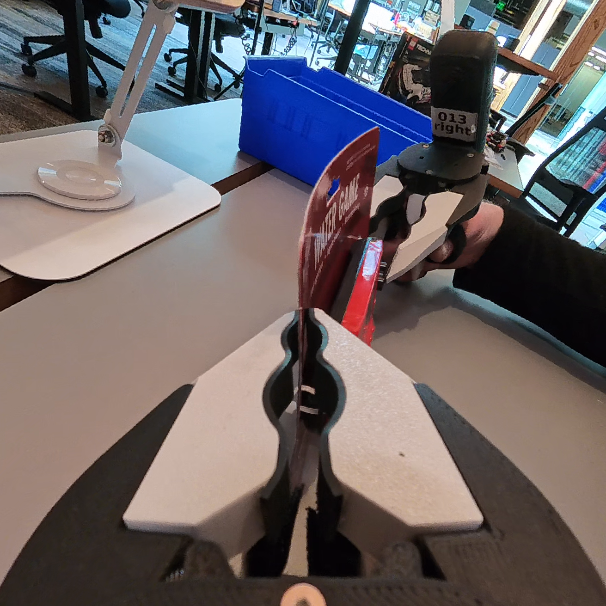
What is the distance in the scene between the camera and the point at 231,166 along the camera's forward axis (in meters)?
0.494

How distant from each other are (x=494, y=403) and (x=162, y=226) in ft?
1.064

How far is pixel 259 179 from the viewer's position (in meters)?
0.494

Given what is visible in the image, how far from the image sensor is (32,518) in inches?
5.77

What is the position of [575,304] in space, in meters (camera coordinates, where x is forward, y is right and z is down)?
(0.382, 0.278, 0.006)

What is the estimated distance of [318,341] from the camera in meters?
0.118

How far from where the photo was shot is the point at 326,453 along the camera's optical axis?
73 mm

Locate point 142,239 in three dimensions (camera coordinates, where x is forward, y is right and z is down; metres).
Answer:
(0.314, -0.131, -0.047)

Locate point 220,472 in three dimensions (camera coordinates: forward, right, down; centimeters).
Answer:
(6.8, -1.6, 3.3)

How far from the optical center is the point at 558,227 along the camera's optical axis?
2064 mm

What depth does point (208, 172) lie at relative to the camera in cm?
46.3

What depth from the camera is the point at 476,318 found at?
1.346 ft

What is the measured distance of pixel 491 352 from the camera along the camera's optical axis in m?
0.367

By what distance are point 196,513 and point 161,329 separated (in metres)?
0.206
